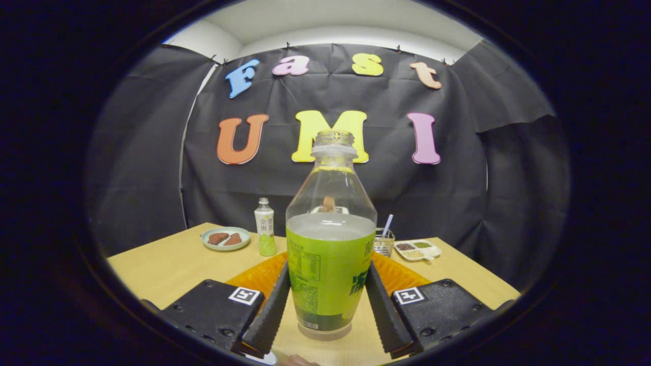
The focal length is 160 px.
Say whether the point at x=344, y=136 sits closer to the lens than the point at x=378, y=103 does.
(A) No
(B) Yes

B

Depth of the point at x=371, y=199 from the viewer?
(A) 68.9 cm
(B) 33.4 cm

A

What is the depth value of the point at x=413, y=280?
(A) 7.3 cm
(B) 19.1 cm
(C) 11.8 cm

A

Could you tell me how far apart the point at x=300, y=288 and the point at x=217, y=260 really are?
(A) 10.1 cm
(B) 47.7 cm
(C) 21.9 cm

B

